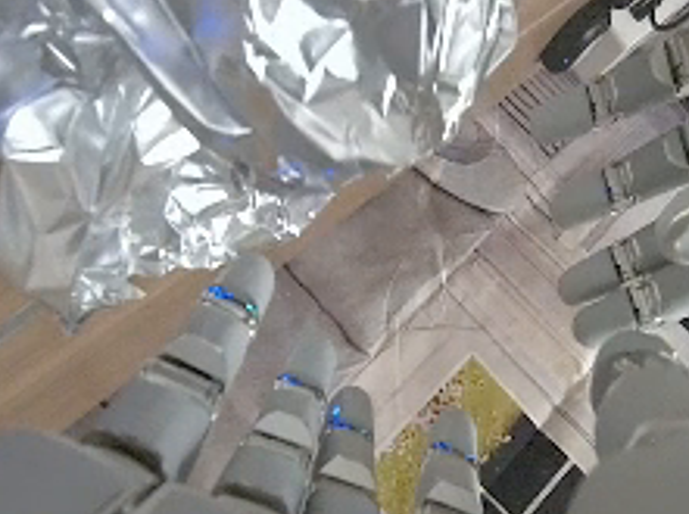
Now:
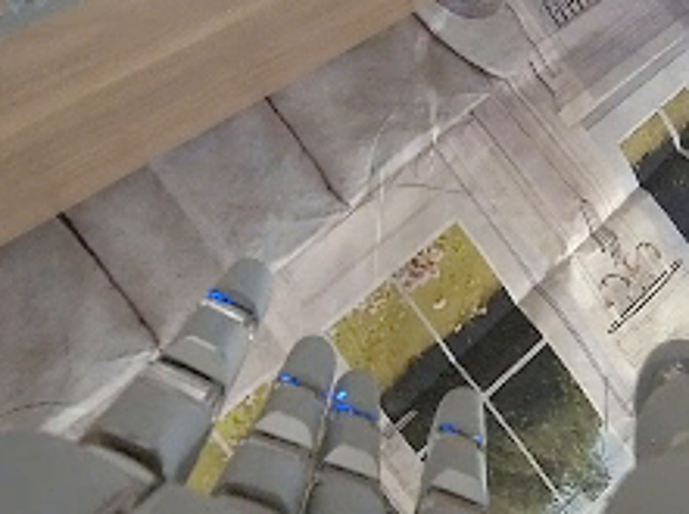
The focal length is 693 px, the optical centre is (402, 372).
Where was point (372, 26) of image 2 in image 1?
[376, 185]
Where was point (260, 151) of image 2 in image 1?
[281, 314]
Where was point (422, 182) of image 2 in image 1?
[436, 323]
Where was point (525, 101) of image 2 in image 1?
[526, 232]
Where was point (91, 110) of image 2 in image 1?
[127, 326]
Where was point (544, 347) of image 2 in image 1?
[570, 468]
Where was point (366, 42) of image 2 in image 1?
[372, 200]
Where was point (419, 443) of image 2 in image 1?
out of view
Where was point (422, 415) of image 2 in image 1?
out of view
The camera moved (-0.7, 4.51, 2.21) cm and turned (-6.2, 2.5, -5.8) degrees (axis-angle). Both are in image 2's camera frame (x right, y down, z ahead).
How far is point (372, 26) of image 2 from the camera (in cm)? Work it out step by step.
Same point in image 1: (376, 185)
Lens distortion: small, but non-square pixels can throw off triangulation
Depth by eye ≈ 58.9 cm
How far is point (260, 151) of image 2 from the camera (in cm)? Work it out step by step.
Same point in image 1: (281, 314)
Lens distortion: small, but non-square pixels can throw off triangulation
Depth by eye ≈ 56.9 cm
